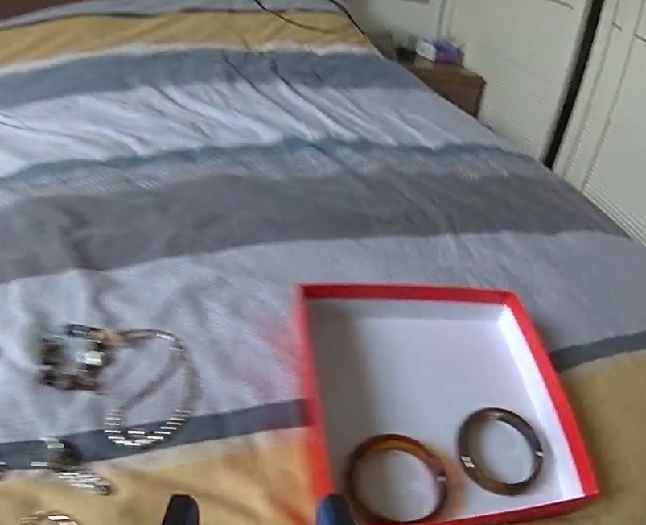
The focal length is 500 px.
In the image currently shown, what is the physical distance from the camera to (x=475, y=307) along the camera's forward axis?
43.9 centimetres

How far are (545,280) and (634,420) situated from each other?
0.189 meters

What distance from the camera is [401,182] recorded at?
647 millimetres

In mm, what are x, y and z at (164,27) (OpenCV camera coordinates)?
(-414, -693, 1252)

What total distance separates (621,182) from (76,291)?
147.0cm

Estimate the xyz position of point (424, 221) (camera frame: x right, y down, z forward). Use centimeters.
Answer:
(11.8, -5.1, 57.3)

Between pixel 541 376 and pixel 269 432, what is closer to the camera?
pixel 269 432

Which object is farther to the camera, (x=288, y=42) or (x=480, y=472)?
(x=288, y=42)

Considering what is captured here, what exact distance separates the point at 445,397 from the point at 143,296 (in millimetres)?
270

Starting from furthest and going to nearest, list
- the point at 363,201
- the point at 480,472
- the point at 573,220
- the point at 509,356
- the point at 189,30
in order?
the point at 189,30
the point at 573,220
the point at 363,201
the point at 509,356
the point at 480,472

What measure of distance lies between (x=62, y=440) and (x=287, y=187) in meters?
0.395

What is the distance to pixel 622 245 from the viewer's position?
0.642 m

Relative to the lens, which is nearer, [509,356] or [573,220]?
[509,356]

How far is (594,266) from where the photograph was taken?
57.3 cm

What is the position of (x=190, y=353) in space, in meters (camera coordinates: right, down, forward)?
(-0.104, 0.070, 0.373)

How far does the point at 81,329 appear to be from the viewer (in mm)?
372

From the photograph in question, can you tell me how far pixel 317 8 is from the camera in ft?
4.795

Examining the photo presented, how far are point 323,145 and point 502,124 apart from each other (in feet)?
4.352

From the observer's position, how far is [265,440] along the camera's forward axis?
1.050 ft

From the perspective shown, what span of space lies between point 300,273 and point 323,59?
94.5 cm

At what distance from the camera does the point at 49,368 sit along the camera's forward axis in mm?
335

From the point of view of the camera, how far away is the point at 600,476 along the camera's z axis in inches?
13.09

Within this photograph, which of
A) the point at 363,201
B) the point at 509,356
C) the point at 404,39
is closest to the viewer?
the point at 509,356
